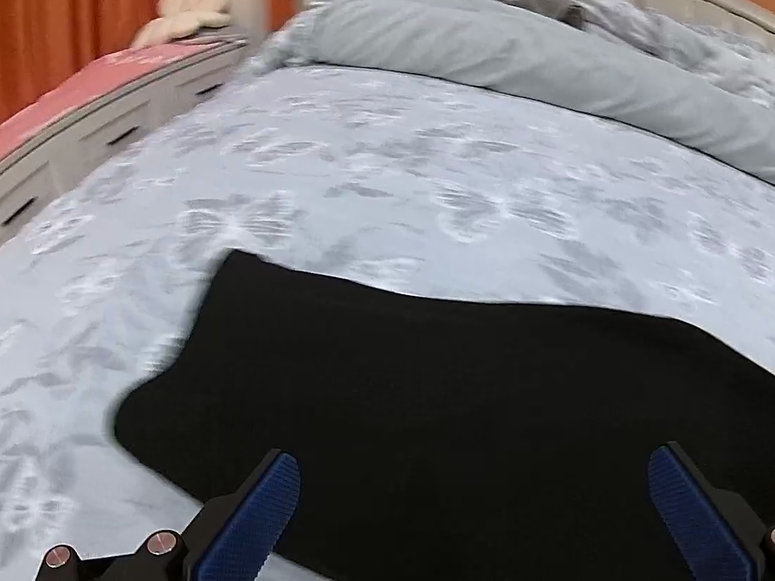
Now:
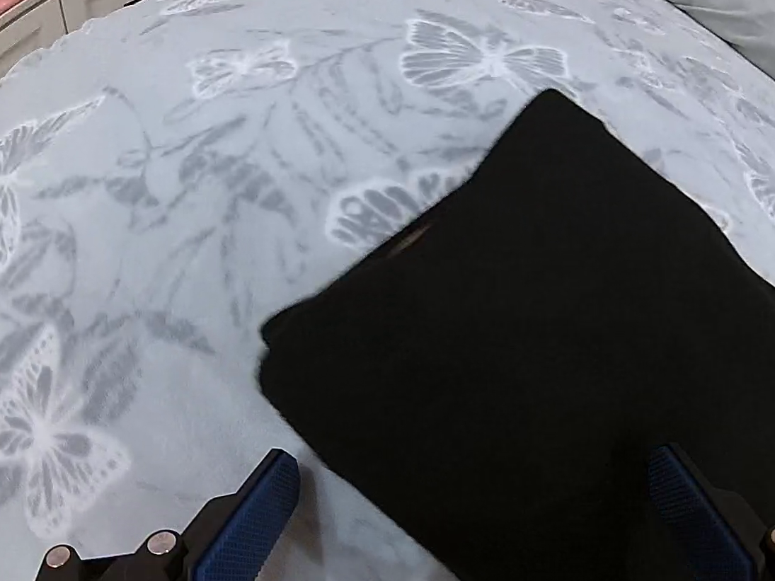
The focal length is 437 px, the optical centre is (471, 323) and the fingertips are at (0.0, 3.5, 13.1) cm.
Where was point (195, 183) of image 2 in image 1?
[79, 366]
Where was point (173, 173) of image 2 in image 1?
[66, 363]
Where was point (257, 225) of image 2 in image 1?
[111, 379]
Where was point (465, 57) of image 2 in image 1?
[213, 231]
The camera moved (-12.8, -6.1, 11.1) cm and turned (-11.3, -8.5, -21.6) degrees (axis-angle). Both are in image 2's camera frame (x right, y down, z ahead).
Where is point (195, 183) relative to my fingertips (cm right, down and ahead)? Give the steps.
Same point in image 1: (79, 366)
Lens distortion: too large to triangulate
Depth ≈ 15.1 cm
Right of the camera ≈ -11.6 cm
Down from the camera ≈ -5.9 cm
Offset = (right, down, depth) - fingertips = (-11.6, -5.9, 15.1) - (0.0, 3.5, 13.1) = (-11.6, -9.4, 2.0) cm
Between the fingers? no
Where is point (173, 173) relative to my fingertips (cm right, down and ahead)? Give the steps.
Same point in image 1: (66, 363)
Lens distortion: too large to triangulate
Depth ≈ 15.0 cm
Right of the camera ≈ -13.0 cm
Down from the camera ≈ -6.5 cm
Offset = (right, down, depth) - fingertips = (-13.0, -6.5, 15.0) - (0.0, 3.5, 13.1) = (-13.0, -10.0, 1.9) cm
Between the fingers? no
